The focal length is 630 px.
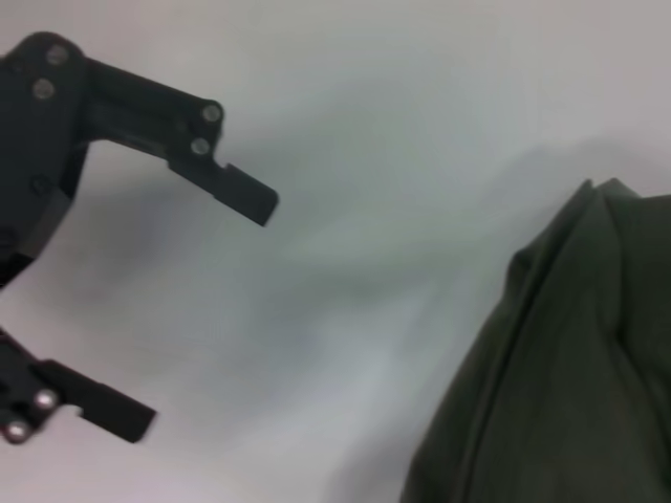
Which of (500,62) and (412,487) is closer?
(412,487)

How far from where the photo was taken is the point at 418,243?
0.281m

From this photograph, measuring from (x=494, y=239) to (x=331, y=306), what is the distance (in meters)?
0.078

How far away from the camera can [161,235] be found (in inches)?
10.97

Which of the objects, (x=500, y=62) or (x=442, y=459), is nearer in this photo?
(x=442, y=459)

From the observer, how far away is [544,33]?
0.305 metres

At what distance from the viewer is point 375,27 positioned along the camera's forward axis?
11.92 inches

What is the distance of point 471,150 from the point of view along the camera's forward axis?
0.291 metres

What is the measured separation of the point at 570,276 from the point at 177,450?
176mm

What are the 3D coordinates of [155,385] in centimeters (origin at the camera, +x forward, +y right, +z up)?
(26.6, -7.8, -5.5)

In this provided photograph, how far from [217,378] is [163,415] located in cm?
2.6

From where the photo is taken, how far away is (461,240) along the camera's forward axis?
0.922ft

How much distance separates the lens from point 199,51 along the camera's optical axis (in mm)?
297

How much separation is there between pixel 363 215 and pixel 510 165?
7.1 cm

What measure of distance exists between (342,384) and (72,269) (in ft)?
0.410

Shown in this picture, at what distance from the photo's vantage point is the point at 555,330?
25.8cm

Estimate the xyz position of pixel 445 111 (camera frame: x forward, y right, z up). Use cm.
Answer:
(29.5, 4.8, 6.6)

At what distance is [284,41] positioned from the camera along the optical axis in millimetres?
300

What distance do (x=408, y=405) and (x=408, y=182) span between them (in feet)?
0.321

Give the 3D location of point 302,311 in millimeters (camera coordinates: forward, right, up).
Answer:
(273, -17, -25)
